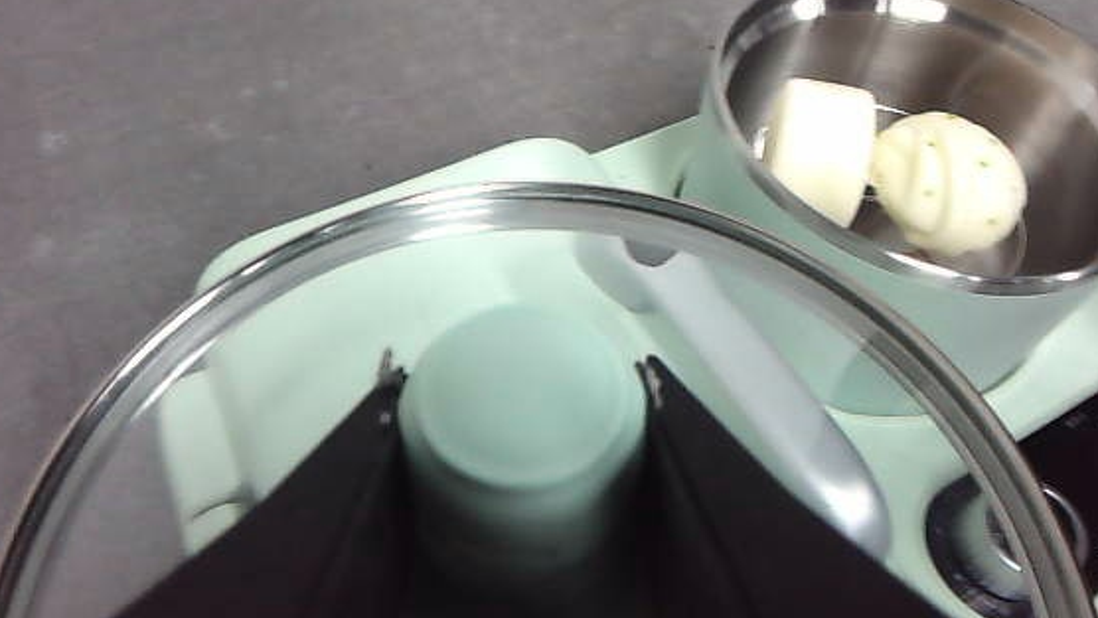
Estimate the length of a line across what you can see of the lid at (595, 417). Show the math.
Real size ~ 15.3 cm
Edge pixels: (84, 411), (998, 422)
Size in the image = sqrt((998 - 84)**2 + (422 - 411)**2) = 914 px
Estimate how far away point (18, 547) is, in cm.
13.7
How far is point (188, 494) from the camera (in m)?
0.161
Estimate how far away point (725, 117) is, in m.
0.315
